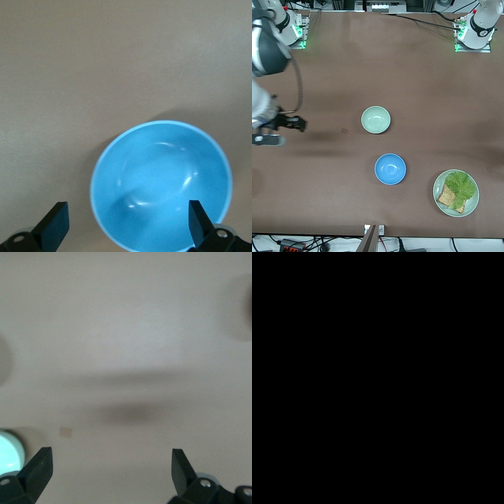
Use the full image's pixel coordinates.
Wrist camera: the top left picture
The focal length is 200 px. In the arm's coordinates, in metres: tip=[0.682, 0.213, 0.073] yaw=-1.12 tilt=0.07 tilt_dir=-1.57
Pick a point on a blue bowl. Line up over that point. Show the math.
Blue bowl: pixel (161, 186)
Going straight down, the gripper lands at: (129, 178)
Offset right in the picture ≈ 0.037 m
Offset up in the picture ≈ -0.012 m
Picture right, in the arm's axes = (cos(yaw), sin(yaw)) = (cos(-1.12), sin(-1.12)) = (0.436, -0.900)
Picture up, in the arm's axes = (-sin(yaw), cos(yaw)) = (0.900, 0.436)
Move = offset right × picture right + offset up × picture up = 0.037 × (0.436, -0.900) + (-0.012) × (0.900, 0.436) = (0.005, -0.039) m
Target = tip + move = (0.682, 0.213) + (0.005, -0.039) = (0.687, 0.174) m
Distance to move = √(0.005² + (-0.039)²) = 0.039 m
Already lined up (within 0.02 m)? 0.039 ≥ 0.02, so no
